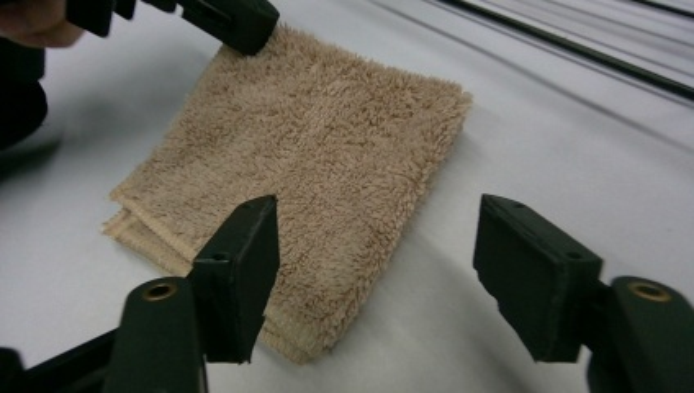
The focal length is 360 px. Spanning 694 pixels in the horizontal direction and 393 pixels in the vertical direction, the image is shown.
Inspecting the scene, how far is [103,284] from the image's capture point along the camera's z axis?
16.2cm

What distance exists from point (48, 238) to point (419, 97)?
20.1cm

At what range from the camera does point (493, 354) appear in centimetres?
11.5

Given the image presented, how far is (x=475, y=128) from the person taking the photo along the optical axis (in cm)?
16.6

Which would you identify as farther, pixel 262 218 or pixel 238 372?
pixel 238 372

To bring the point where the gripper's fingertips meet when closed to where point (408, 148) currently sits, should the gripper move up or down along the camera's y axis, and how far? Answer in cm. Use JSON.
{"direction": "up", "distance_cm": 2.6}

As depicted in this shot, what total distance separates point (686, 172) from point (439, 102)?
0.10m

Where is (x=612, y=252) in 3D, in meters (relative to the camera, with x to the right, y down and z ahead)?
(0.093, 0.020, 0.124)

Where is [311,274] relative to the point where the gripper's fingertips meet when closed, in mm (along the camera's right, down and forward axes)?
(-21, 22, 17)

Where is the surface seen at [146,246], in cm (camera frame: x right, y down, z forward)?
(-9.0, 2.3, 16.0)

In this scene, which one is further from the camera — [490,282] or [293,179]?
[293,179]

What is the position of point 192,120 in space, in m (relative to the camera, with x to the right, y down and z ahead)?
(-0.077, -0.038, 0.177)

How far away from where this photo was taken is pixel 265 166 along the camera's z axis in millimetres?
159

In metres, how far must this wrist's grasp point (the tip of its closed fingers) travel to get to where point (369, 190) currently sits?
0.03

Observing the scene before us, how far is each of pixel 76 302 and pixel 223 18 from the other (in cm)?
14.6

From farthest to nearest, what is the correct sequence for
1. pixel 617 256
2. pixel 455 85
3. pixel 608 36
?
pixel 608 36, pixel 455 85, pixel 617 256

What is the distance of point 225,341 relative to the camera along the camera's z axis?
7.2cm

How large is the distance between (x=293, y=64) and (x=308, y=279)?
0.11m

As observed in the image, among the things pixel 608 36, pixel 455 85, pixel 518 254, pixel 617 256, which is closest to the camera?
pixel 518 254

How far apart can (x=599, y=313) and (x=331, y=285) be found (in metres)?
0.08

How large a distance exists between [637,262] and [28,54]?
0.29 m

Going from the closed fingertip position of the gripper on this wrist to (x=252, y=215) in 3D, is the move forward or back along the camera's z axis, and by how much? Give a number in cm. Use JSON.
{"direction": "back", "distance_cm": 2.3}

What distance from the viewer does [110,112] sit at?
0.779ft

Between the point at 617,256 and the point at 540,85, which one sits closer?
the point at 617,256

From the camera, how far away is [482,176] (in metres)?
0.15

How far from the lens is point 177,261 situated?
0.15m

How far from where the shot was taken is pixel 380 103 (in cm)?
15.9
